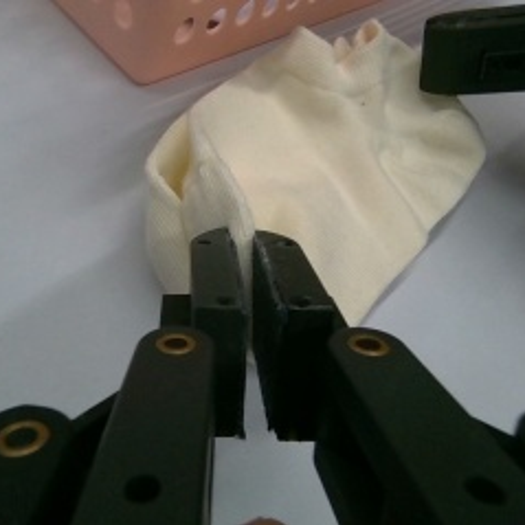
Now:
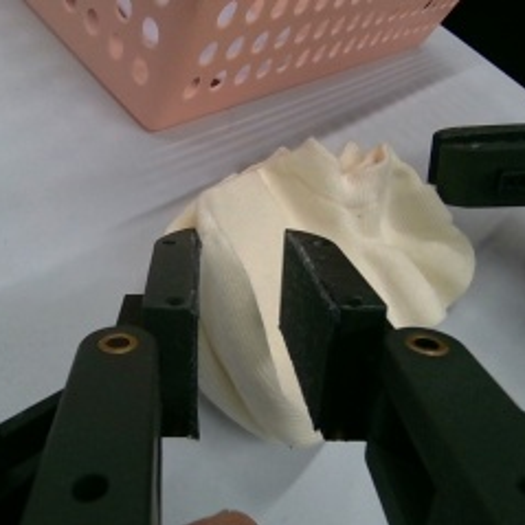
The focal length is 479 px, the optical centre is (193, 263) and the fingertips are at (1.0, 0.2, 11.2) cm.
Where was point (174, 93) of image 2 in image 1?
[164, 37]
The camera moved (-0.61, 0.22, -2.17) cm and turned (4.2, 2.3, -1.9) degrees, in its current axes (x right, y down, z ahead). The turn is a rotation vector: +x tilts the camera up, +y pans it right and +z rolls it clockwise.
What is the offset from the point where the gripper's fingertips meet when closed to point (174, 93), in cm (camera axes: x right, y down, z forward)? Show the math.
Match in image 1: (164, 37)
Lens distortion: small
Corrected for the turn = (164, 37) rotated by (-4.2, -2.3, 1.9) degrees = (153, 77)
Parallax in x = 153 − 174 = -21 px
Pixels from centre = 153 − 193 = -40 px
Depth = (focal length × move right − pixels from centre × move ahead) ÷ parallax = (479 × (-0.61) − (-40) × (-2.17)) ÷ (-21) = (-292.19 − 86.8) ÷ (-21) = -378.99 ÷ (-21) = 18.0 cm
Right of the camera = (x − centre x) × depth ÷ focal length = (174 − 193) × 18.0 ÷ 479 = -0.7 cm
Down from the camera = (y − centre y) × depth ÷ focal length = (93 − 263) × 18.0 ÷ 479 = -6.4 cm
From the fingertips = (right, down, depth) − fingertips = (-0.7, -6.4, 18.0) − (1.0, 0.2, 11.2) = (-1.7, -6.6, 6.8) cm
Would the fingertips close on that exact spot? no
